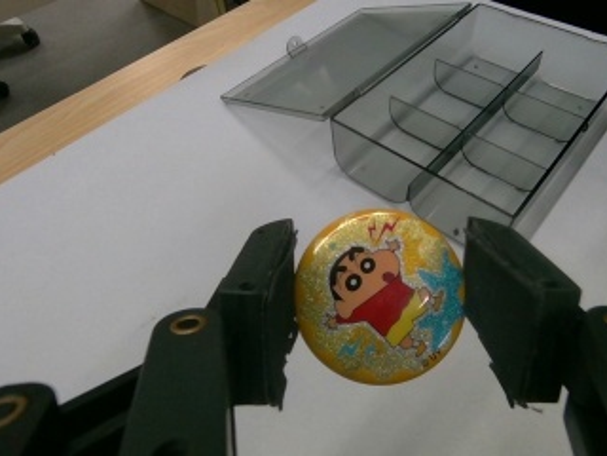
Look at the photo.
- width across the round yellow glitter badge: 0.036 metres
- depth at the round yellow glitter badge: 0.089 metres
